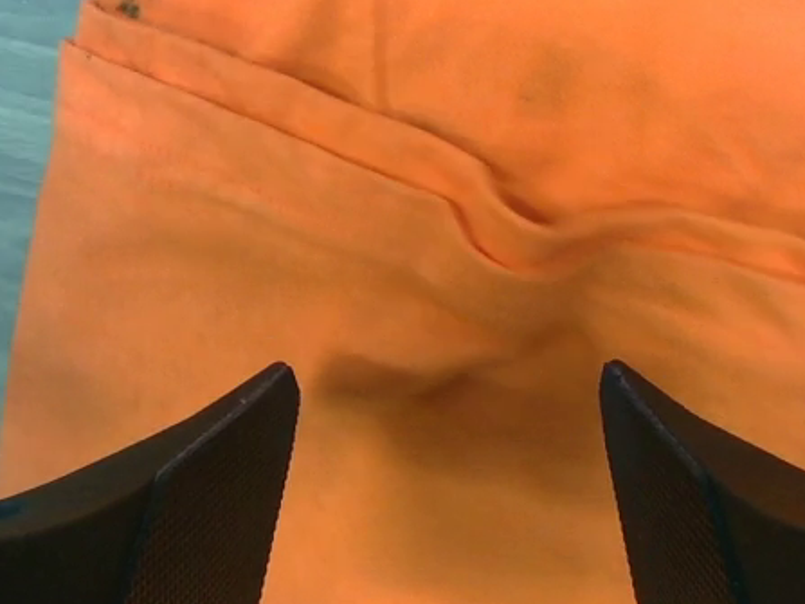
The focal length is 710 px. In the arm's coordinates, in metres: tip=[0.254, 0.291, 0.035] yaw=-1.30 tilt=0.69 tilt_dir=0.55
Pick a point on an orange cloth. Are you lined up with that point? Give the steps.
Orange cloth: pixel (451, 128)
Spot straight below the gripper: (464, 353)
Offset right in the image ≈ -0.001 m
Offset up in the image ≈ 0.051 m
Image right, in the arm's axes = (cos(yaw), sin(yaw)) = (cos(-1.30), sin(-1.30)) = (0.267, -0.964)
Image up, in the arm's axes = (-sin(yaw), cos(yaw)) = (0.964, 0.267)
Move = offset right × image right + offset up × image up = -0.001 × (0.267, -0.964) + 0.051 × (0.964, 0.267) = (0.049, 0.015) m
New position = tip + move = (0.254, 0.291) + (0.049, 0.015) = (0.303, 0.306) m
Distance to move = √(0.049² + 0.015²) = 0.051 m
Lined up (within 0.02 m)? 0.051 ≥ 0.02, so no
